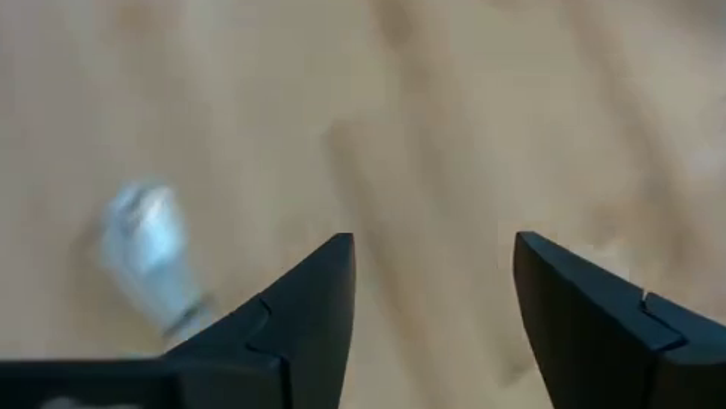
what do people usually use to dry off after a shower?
a towel
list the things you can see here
two black gripper fingers, a small shiny silvery object and a light wood surface.
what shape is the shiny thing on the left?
it looks roughly elongated, with a wider top end that narrows toward the bottom.
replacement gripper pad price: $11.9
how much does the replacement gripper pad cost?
the replacement gripper pad costs $11.9.
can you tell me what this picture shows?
it's a blurry close-up of a pale wooden surface with a small shiny silvery object on the left and two dark gripper fingers at the bottom.
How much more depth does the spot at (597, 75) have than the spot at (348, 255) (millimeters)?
171 millimeters
